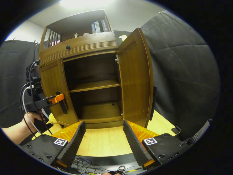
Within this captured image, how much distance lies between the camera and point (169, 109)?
913 mm

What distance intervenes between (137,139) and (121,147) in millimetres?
444

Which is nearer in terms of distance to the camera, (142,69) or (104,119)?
(142,69)

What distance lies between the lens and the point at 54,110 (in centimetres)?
41.3

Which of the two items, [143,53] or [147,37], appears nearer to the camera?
[143,53]

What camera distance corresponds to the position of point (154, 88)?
177 mm

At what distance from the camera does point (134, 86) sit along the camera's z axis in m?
0.269

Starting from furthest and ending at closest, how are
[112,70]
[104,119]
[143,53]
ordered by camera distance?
[112,70]
[104,119]
[143,53]

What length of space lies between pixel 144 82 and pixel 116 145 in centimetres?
47.5

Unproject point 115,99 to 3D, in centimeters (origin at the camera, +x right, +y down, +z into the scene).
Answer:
(-0.2, 15.5, 85.8)

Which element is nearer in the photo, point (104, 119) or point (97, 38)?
point (97, 38)

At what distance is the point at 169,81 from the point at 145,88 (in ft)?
3.143

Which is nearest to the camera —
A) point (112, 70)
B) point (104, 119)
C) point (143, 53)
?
point (143, 53)

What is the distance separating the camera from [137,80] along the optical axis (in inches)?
9.32

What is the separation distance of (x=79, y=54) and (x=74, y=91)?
25.9 centimetres

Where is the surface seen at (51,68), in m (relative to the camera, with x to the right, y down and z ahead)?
(-0.344, -0.122, 0.302)

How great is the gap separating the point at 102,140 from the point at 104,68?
71.6 centimetres

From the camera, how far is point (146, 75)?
17.9 centimetres

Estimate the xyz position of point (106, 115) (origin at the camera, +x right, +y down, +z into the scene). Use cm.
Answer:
(-7.9, 25.7, 59.8)

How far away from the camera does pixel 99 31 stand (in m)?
0.470

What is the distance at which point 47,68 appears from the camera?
1.009 feet

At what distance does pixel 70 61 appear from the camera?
43.9cm

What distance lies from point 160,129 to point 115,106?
486 millimetres
